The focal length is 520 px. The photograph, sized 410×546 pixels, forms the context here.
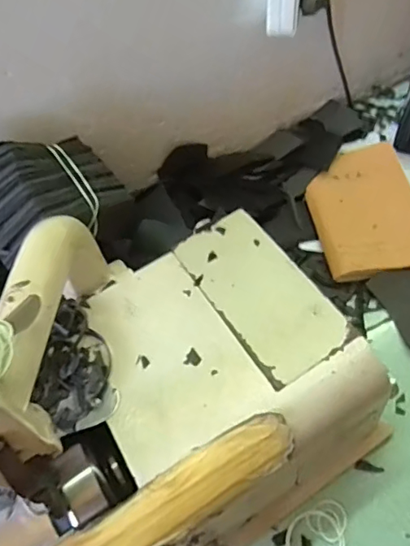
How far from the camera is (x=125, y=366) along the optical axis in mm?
469

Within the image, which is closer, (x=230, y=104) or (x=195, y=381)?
(x=195, y=381)

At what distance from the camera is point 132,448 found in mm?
430

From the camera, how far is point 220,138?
0.740 metres

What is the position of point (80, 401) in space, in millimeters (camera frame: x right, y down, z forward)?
(-105, 109, 455)

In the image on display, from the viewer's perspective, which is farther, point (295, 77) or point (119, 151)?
point (295, 77)

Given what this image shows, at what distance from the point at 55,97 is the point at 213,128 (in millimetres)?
238

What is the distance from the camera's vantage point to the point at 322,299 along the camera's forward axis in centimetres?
48.6

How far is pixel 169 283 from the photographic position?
51.3 centimetres

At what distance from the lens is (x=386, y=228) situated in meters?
0.668

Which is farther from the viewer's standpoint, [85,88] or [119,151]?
[119,151]

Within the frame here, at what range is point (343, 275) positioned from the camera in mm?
637

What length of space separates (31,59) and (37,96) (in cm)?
4.2

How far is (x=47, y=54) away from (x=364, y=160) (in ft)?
1.489

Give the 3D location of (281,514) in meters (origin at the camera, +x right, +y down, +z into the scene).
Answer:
(0.073, 0.230, 0.526)

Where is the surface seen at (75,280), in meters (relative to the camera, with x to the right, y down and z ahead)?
(-0.124, 0.007, 0.502)

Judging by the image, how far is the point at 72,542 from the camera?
1.317 feet

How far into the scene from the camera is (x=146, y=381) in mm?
461

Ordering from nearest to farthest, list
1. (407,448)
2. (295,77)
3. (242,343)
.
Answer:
(242,343) < (407,448) < (295,77)

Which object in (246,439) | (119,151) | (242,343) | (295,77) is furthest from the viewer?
(295,77)

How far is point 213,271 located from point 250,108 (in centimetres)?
31.8

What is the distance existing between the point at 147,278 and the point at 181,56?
275 millimetres

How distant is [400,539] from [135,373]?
29.2 centimetres
